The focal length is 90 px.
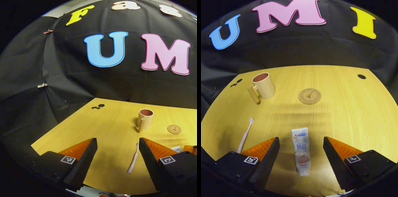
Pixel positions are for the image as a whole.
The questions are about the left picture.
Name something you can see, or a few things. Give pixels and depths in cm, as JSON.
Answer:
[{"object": "thin white toothbrush", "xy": [134, 161], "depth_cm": 22.6}]

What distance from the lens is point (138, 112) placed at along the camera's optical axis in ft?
1.837

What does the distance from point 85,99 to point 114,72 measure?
407 millimetres

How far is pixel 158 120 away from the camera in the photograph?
43.3 centimetres

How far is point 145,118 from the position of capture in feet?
1.210

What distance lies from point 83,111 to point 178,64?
30.76 inches

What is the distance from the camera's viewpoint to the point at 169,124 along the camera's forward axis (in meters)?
0.370

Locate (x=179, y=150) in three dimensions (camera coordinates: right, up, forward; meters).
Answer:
(0.334, -0.269, 0.187)

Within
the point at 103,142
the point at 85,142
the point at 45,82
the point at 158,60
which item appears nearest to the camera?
the point at 85,142

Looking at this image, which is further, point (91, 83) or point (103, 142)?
point (91, 83)

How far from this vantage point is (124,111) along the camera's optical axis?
0.598 meters

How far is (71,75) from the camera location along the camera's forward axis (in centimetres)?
76.5

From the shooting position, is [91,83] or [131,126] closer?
[131,126]

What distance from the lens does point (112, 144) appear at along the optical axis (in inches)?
13.38

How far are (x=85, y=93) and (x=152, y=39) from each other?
2.427 ft

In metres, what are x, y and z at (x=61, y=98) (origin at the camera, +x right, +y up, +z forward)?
(-0.360, -0.003, 0.800)

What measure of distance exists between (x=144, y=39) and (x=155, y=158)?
0.640 m

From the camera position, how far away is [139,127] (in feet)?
1.219
